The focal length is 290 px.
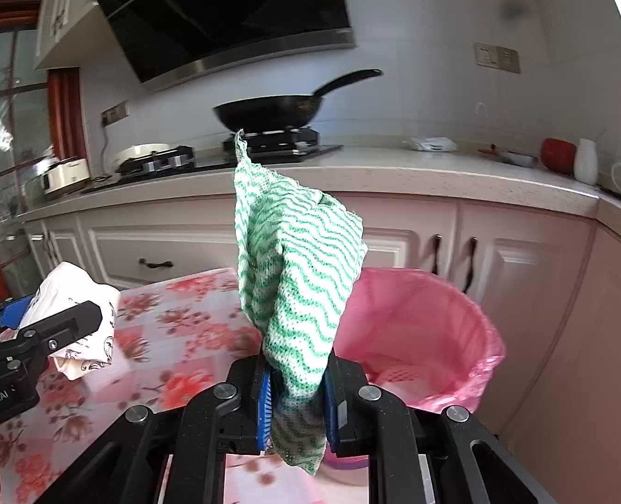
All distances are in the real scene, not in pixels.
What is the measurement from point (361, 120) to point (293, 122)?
1.168 feet

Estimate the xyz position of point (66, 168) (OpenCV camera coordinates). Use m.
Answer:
(-1.244, -0.458, 1.027)

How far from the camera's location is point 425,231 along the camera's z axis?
0.444 metres

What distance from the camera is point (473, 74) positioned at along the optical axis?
2.361 feet

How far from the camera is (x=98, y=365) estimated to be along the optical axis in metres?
0.128

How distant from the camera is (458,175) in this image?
36.5cm

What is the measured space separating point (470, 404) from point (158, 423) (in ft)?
0.788

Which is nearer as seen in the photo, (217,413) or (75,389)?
(217,413)

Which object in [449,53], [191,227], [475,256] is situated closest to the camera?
[475,256]

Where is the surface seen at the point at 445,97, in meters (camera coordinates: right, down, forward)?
(0.463, -0.527, 0.788)

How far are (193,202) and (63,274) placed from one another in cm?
44.2

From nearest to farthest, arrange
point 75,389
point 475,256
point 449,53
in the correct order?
point 75,389
point 475,256
point 449,53

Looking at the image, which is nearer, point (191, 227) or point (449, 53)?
point (191, 227)

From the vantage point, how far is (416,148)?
29.43 inches

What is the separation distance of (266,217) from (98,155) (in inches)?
71.27

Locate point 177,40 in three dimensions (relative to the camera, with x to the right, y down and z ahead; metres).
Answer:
(-0.478, -0.805, 0.764)

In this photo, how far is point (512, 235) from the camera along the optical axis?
0.395 meters

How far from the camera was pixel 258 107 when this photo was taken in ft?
1.994

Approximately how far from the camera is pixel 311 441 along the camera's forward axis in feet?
0.299

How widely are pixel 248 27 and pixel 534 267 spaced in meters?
1.036

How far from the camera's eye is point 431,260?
45.9 cm

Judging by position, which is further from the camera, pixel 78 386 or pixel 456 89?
pixel 456 89

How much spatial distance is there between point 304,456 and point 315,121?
3.346 feet
